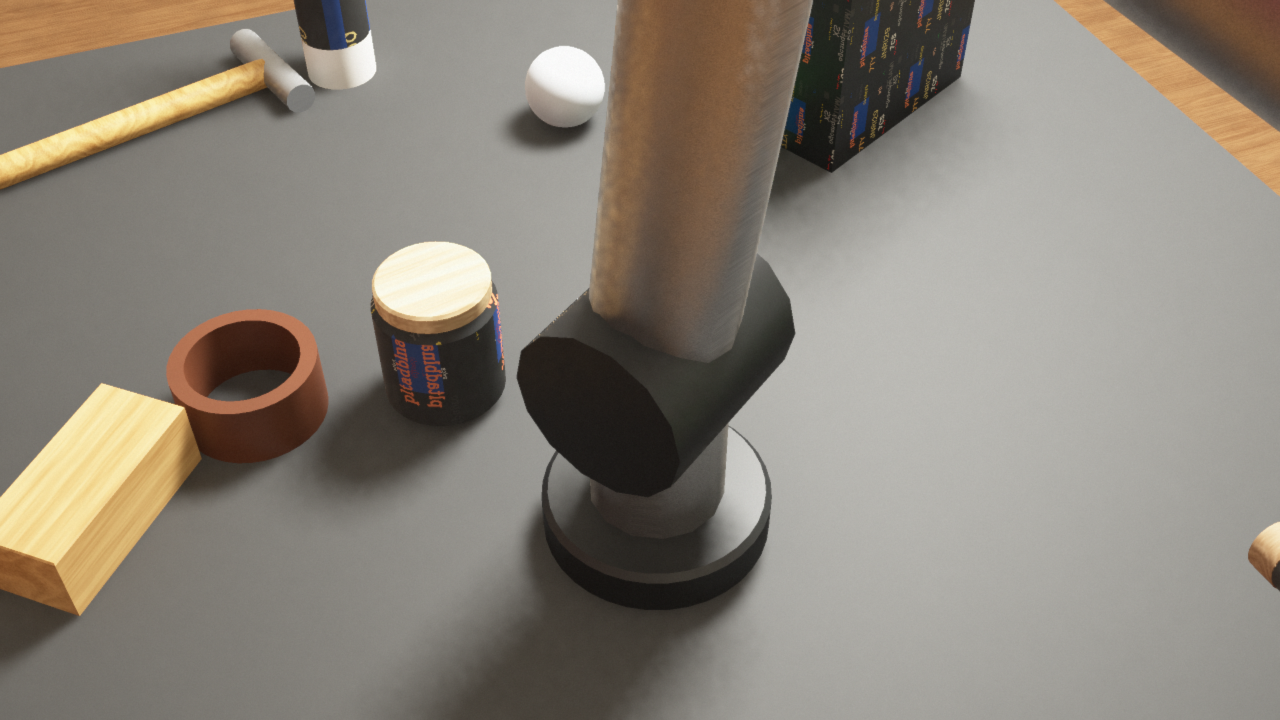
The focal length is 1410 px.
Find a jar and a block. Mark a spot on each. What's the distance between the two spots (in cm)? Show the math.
Jar: at (438, 333), depth ~ 89.1 cm
Block: at (92, 496), depth ~ 84.3 cm
Gap in the image plane ~ 22.4 cm
Depth gap = 89.1 - 84.3 = 4.8 cm
Total distance = sqrt(gap in the image plane**2 + depth gap**2) = sqrt(22.4**2 + 4.8**2) = 22.9 cm
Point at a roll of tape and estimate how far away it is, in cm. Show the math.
Position in the image: (240, 354)
Edge pixels: (184, 407), (320, 362)
Size in the image = sqrt((320 - 184)**2 + (407 - 362)**2) = 143 px
Real size ~ 9.0 cm
Distance from the camera = focal length * real size / size in the image = 1410 * 9.0 / 143 = 88.7 cm
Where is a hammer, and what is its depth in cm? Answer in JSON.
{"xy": [165, 110], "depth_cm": 117.9}
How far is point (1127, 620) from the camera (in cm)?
84.1
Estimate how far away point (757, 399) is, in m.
0.970
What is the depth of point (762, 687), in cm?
80.9
